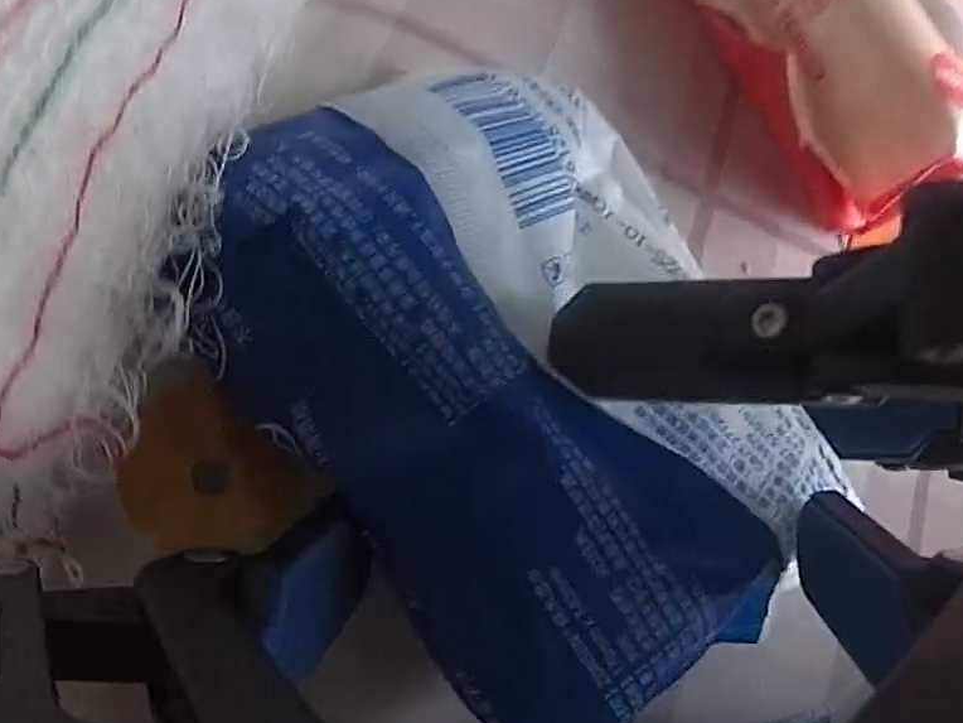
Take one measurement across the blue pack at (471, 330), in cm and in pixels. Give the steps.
True span ≈ 10.9 cm
Edges: (306, 113), (712, 647)
Apparent span = √((712 − 306)² + (647 − 113)²) = 671 px
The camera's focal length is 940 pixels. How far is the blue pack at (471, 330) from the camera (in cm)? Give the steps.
Distance from the camera = focal length × true span ÷ apparent span = 940 × 10.9 ÷ 671 = 15.3 cm
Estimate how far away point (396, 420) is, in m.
0.141
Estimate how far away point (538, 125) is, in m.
0.168
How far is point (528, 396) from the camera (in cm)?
14.3
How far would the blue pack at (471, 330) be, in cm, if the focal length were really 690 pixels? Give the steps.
Distance from the camera = focal length × true span ÷ apparent span = 690 × 10.9 ÷ 671 = 11.2 cm
